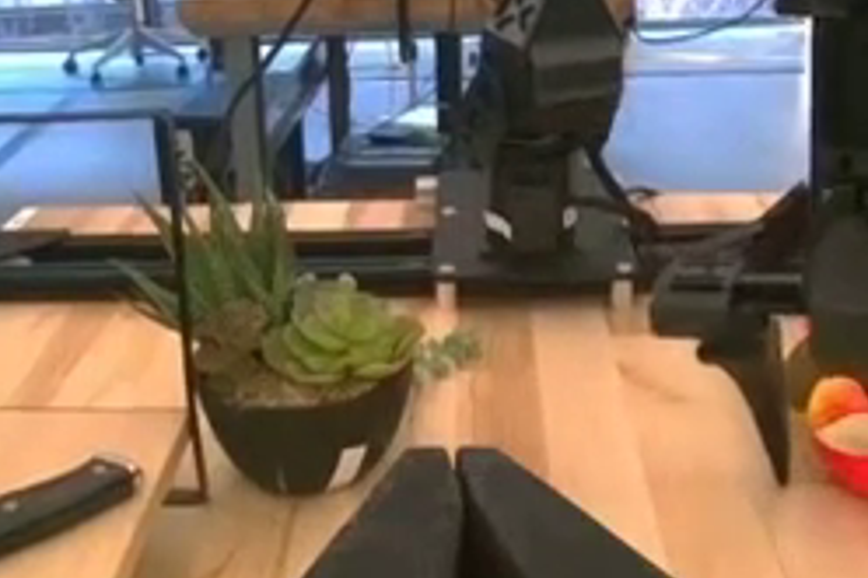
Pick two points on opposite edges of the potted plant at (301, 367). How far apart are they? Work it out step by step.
True span ~ 11.5 cm
Endpoints: (186, 287), (395, 433)
Span in pixels = sqrt((395 - 186)**2 + (433 - 287)**2) = 255 px
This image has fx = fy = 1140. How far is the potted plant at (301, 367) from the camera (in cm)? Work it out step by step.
Depth = focal length * true span / span in pixels = 1140 * 11.5 / 255 = 51.4 cm
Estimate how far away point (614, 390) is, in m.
0.597
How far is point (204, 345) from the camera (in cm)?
50.3
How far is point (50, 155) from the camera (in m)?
3.651
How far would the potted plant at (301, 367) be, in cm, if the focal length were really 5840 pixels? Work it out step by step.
Depth = focal length * true span / span in pixels = 5840 * 11.5 / 255 = 263.4 cm
